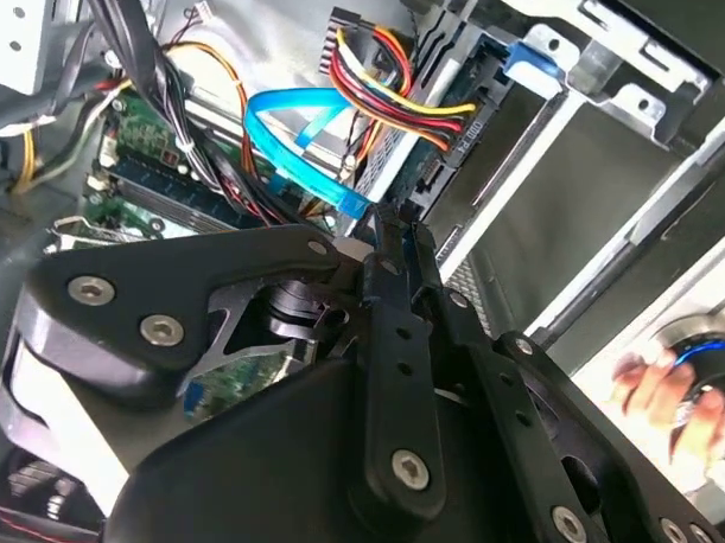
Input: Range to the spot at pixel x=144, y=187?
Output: 28.5 cm.
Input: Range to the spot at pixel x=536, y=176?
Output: 27.7 cm.
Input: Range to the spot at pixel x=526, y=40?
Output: 13.7 cm.
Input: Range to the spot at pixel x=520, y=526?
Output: 6.6 cm.
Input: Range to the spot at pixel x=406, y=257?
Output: 14.3 cm.
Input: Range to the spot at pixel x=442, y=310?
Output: 12.0 cm.
